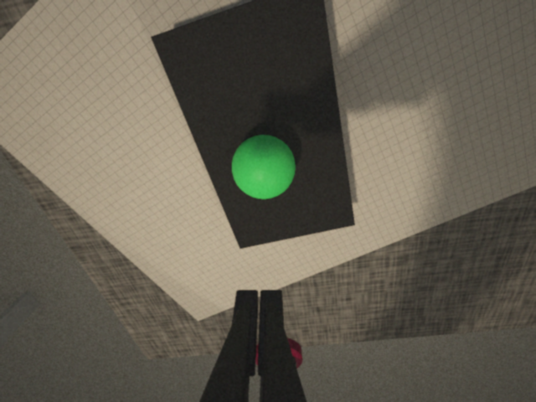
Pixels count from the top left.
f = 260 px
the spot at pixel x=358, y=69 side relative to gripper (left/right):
right
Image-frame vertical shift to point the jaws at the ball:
up
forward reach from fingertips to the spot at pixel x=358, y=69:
0.21 m
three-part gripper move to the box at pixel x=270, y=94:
0.01 m right; 0.06 m up; 0.17 m forward
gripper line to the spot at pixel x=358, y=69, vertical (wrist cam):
0.08 m up
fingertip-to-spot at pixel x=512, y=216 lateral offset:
0.33 m right
